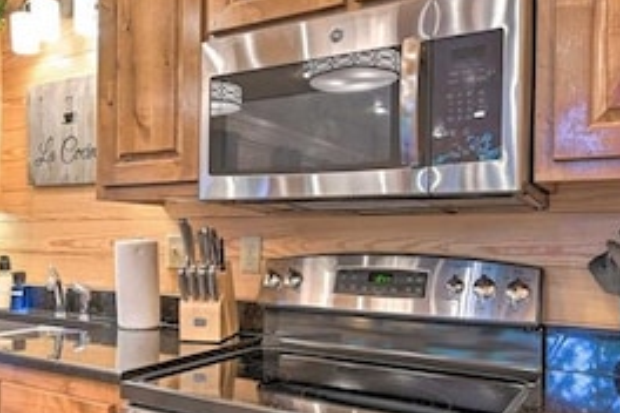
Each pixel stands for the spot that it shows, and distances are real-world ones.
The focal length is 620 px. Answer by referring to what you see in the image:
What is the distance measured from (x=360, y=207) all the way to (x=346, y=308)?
0.28 metres

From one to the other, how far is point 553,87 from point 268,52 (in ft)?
2.10

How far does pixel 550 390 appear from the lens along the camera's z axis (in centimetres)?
134

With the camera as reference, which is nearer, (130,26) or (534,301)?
(534,301)

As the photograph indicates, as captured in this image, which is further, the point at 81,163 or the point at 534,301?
the point at 81,163

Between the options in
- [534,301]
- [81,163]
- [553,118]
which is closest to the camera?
[553,118]

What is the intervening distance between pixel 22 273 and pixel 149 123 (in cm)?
119

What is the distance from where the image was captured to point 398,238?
1.73 metres

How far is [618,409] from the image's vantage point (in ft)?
3.90

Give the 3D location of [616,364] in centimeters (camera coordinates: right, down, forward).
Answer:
(68, 36, 144)

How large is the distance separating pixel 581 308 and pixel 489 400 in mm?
362

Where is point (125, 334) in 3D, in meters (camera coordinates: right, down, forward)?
(-0.59, 0.41, 1.87)

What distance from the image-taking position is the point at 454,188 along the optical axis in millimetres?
1286

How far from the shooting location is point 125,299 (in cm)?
192

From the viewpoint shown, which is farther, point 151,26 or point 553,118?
point 151,26

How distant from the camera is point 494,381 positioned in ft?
4.77

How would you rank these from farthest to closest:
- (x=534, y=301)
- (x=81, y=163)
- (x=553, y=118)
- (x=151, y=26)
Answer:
(x=81, y=163) > (x=151, y=26) > (x=534, y=301) > (x=553, y=118)

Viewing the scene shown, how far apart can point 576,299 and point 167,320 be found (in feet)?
4.11

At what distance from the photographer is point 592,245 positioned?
1514 millimetres

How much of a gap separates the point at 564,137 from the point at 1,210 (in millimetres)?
2265

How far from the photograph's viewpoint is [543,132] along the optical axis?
1.26m

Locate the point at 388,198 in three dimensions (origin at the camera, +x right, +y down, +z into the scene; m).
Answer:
(0.17, -0.01, 1.41)

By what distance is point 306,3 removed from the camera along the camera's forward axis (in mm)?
1515
